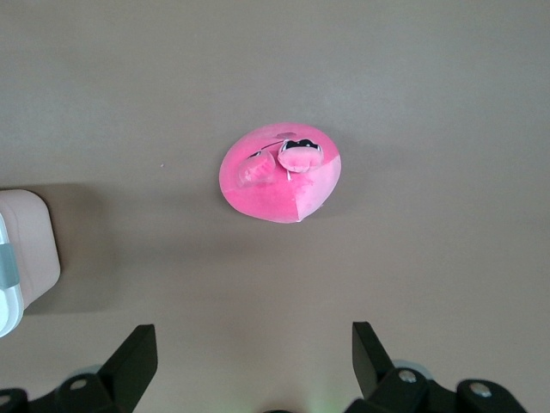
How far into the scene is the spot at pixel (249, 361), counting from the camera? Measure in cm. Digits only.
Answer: 67.1
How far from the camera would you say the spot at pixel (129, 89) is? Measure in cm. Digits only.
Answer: 56.7
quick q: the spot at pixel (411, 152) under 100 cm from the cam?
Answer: yes
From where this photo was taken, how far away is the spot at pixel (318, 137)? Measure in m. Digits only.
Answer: 0.485
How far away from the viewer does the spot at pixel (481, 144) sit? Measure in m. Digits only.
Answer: 0.565
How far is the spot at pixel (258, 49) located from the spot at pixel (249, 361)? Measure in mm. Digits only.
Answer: 586
